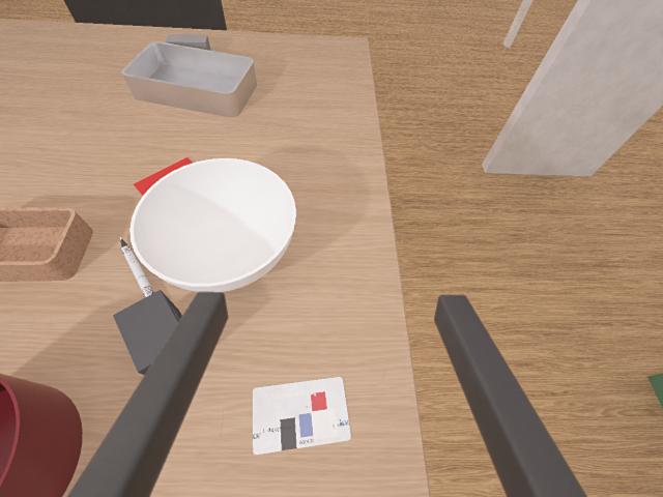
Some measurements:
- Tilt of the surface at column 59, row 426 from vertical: 0°
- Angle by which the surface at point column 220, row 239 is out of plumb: 90°
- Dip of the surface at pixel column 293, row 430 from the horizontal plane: 0°
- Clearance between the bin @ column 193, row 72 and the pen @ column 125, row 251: 249 mm
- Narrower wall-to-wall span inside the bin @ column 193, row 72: 96 mm
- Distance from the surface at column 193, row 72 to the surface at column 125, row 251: 367 mm
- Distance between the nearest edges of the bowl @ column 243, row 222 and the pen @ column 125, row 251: 32 mm
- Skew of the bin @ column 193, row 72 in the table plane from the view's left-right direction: 12°
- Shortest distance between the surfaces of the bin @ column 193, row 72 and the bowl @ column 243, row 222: 170 mm
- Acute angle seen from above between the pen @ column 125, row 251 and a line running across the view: 53°
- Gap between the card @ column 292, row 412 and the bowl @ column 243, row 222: 95 mm
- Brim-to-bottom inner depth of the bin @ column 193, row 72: 36 mm
